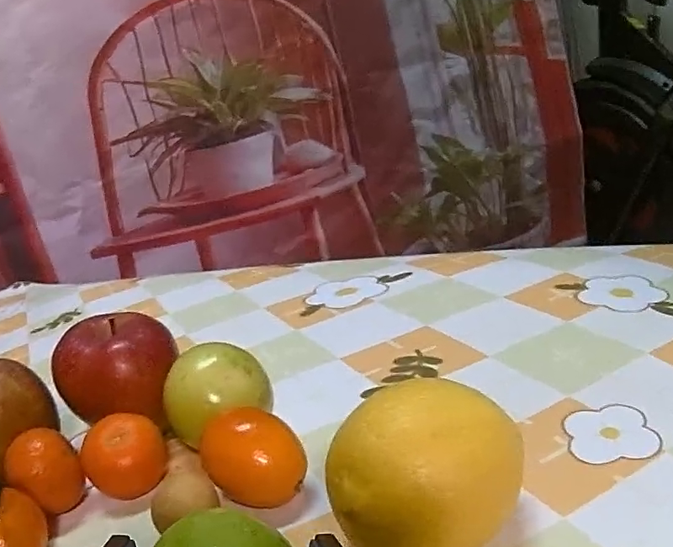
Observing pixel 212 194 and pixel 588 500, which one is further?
pixel 212 194

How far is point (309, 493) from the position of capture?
240 millimetres

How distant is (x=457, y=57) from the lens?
1.149 meters

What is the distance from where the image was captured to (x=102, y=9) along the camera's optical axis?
2.875ft

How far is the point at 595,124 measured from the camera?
1.319 m

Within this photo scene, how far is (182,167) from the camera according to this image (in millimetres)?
987

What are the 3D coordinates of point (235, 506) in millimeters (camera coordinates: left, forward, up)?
(39, 234, -91)

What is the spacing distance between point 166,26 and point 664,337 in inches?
34.11

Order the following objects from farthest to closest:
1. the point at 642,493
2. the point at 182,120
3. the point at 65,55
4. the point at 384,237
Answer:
the point at 384,237 → the point at 182,120 → the point at 65,55 → the point at 642,493

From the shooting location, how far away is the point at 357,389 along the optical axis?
31.6 centimetres

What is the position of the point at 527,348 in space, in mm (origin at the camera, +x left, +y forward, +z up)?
(-101, 320, -36)

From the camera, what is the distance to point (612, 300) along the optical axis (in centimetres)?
35.7

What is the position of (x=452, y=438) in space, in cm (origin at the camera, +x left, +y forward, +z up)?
(-3.3, 17.1, -4.5)

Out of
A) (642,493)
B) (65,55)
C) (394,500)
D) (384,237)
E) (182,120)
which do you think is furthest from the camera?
(384,237)

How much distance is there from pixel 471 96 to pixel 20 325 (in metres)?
0.934

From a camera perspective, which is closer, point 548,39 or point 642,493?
point 642,493

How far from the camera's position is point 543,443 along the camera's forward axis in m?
0.242

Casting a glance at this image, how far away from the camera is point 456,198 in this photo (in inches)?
47.60

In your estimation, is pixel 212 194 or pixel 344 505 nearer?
pixel 344 505

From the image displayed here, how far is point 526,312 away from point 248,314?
0.642 ft

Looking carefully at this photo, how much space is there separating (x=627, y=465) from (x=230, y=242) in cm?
88.8

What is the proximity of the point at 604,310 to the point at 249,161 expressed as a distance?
0.772 metres

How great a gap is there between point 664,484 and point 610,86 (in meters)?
1.256
